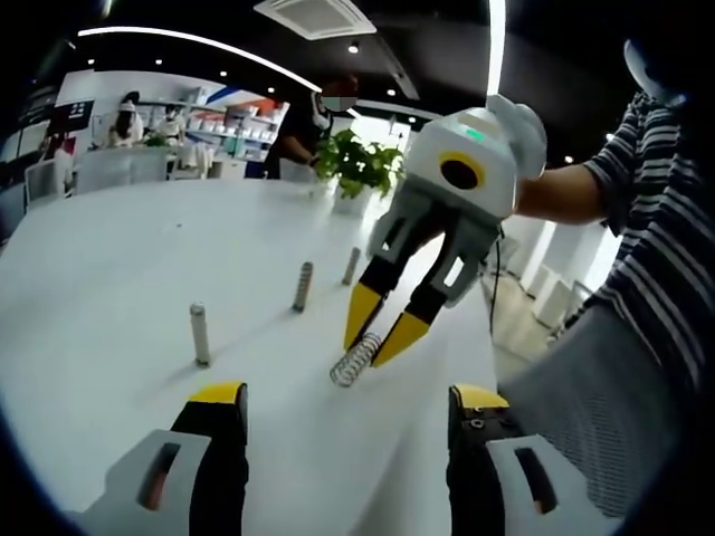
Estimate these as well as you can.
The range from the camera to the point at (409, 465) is 0.130 meters.
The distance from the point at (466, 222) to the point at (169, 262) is 0.358 meters.
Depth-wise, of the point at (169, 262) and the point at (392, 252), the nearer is the point at (392, 252).
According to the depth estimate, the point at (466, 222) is 0.152 meters from the camera.
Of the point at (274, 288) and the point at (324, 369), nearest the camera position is the point at (324, 369).
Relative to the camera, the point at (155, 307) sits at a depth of 0.185 meters.
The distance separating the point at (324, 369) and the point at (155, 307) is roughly 0.191 meters.
